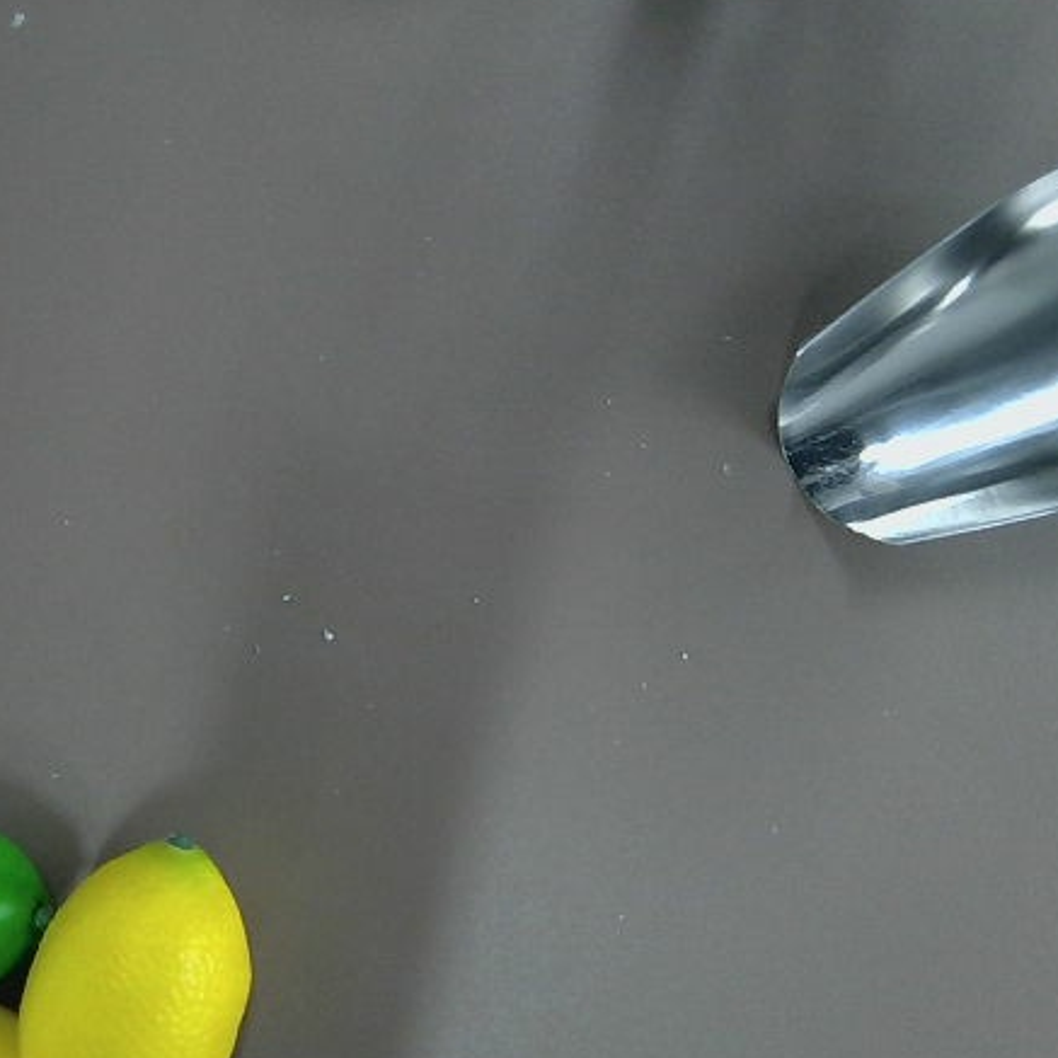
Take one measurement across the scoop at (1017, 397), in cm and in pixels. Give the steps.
Real span ≈ 9.2 cm
Edge pixels: (976, 219), (1045, 513)
Apparent span = √((1045 − 976)² + (513 − 219)²) = 302 px
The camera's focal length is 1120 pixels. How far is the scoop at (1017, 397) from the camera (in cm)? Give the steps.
Depth = focal length × real span ÷ apparent span = 1120 × 9.2 ÷ 302 = 34.1 cm
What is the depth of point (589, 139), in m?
0.378
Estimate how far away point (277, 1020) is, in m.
0.377
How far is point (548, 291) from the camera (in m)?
0.377
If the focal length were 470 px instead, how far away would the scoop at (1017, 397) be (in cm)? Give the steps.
Depth = focal length × real span ÷ apparent span = 470 × 9.2 ÷ 302 = 14.3 cm
